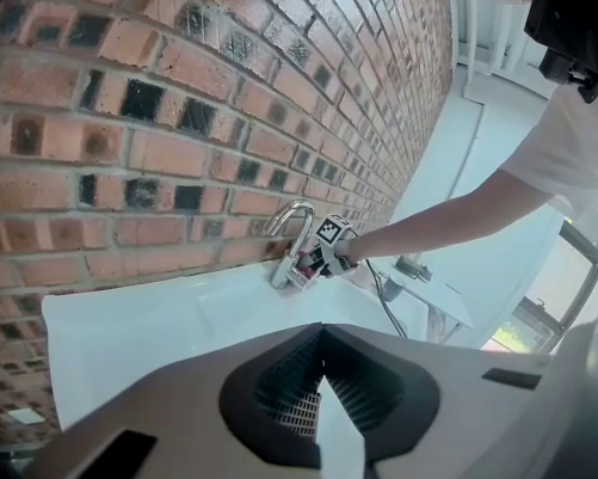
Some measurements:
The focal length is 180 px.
How far from the camera would you say point column 364, row 344 is? Roughly is fine. Answer: About 7 centimetres.
Tell me how far into the scene point column 332, row 176 sits, measured from the camera. Roughly is fine. Answer: About 52 centimetres.
What's the distance to point column 364, row 342 from the camera position? Roughly is fine. Answer: About 8 centimetres.
Work out how far point column 463, row 118 is from the camera's viewpoint. Roughly is fine. Answer: About 99 centimetres.
Camera-to-point column 196, row 105 range? Roughly is fine. Answer: About 20 centimetres.
